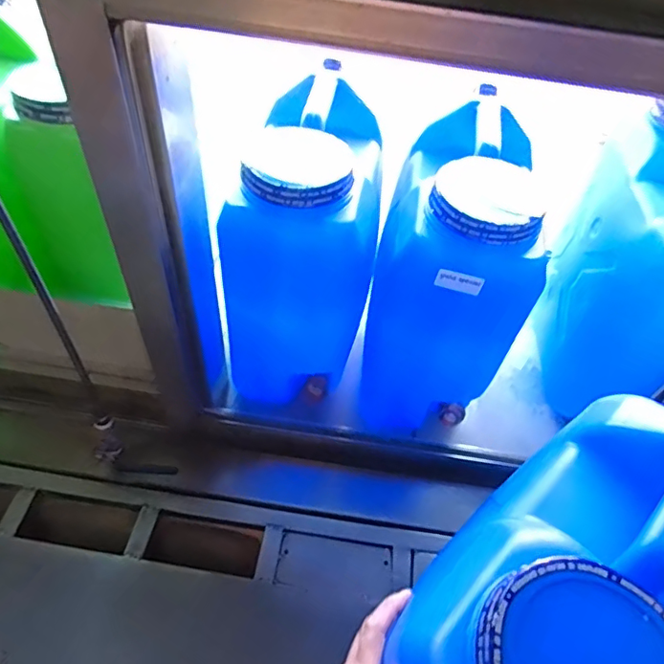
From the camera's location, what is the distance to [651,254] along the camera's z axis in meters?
0.682

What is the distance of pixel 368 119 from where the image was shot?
738 millimetres

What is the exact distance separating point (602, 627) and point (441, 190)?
0.427 m

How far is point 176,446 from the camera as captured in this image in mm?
833

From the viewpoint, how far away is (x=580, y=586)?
0.315 meters

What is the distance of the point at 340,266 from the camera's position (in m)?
0.635

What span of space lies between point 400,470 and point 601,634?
0.521 metres

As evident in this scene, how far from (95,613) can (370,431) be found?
1.421 feet

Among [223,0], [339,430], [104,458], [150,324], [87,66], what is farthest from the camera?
[339,430]

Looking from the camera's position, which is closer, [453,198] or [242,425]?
[453,198]

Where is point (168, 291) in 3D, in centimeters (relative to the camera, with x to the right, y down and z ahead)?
(-17.8, -4.4, 58.6)

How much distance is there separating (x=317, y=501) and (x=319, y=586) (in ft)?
0.599

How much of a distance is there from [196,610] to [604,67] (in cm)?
70.9

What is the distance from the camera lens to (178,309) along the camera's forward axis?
0.616 metres

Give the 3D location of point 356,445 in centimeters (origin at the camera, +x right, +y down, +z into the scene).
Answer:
(3.7, 17.4, 82.2)

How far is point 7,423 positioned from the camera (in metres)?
0.878

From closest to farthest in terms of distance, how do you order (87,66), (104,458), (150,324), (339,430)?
(87,66), (150,324), (104,458), (339,430)

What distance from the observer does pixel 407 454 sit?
2.662 feet

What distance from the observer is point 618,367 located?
0.781 metres

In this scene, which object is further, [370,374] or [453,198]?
[370,374]

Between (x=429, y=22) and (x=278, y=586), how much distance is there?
2.128ft

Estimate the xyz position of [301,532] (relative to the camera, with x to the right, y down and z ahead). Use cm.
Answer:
(-4.2, 27.8, 74.2)

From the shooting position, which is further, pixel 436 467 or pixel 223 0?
pixel 436 467
